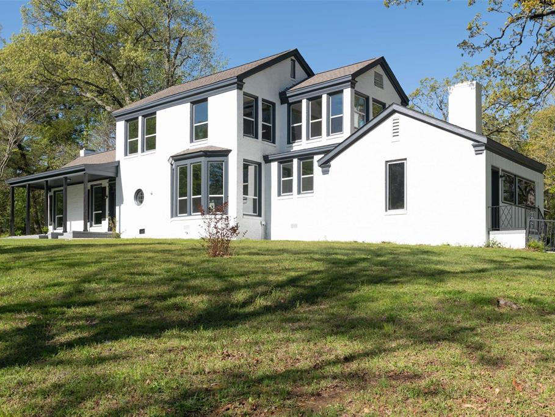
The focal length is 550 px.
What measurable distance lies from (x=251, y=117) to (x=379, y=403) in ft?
63.0

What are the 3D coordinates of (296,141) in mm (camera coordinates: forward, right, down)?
(23688, 805, -2854)

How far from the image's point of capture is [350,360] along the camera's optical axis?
223 inches

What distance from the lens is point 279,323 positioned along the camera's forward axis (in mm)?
7040

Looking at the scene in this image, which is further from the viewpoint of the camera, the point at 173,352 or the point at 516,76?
the point at 516,76

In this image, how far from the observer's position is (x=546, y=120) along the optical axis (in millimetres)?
29639

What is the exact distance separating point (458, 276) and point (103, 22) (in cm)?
3103

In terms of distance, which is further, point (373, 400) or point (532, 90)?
point (532, 90)

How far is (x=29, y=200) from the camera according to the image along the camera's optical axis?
28.2m

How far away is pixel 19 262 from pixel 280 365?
7.76 m

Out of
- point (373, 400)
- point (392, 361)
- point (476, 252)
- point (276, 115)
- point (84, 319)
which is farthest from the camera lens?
point (276, 115)

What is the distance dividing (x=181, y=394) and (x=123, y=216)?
21597 millimetres

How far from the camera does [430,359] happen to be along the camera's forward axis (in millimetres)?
5572

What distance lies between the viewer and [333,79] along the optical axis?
22.5 m

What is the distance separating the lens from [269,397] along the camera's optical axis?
4769 mm

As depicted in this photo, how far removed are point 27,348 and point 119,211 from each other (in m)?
20.2

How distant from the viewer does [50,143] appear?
132 ft

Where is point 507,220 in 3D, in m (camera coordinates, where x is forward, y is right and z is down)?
(18.69, 7.68, 0.40)

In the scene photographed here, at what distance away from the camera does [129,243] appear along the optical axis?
16883mm

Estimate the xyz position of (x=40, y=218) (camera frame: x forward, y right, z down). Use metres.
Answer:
(38.36, -16.50, 0.70)

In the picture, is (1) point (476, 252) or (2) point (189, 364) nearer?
(2) point (189, 364)

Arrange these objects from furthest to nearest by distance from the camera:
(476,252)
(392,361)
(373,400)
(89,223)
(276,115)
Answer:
(89,223) → (276,115) → (476,252) → (392,361) → (373,400)

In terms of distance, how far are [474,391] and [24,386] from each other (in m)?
4.03
